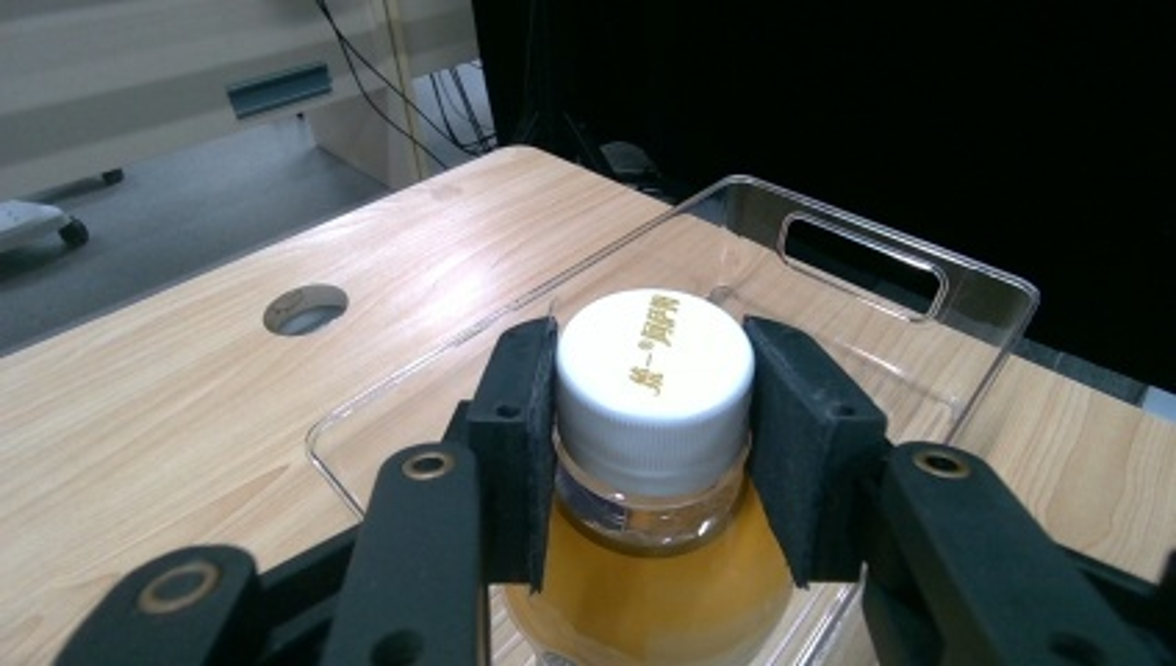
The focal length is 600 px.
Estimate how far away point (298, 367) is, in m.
0.330
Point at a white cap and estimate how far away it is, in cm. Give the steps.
Position in the image: (655, 362)
Opposite edges: (558, 392), (747, 392)
Size in the image = 747 - 558 = 189 px
Actual size ~ 2.7 cm
Distance from the camera = focal length * actual size / size in the image = 600 * 2.7 / 189 = 8.6 cm
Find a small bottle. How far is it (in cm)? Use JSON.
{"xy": [667, 581], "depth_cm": 8.8}
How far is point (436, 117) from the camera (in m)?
1.611
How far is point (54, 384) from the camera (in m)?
0.322
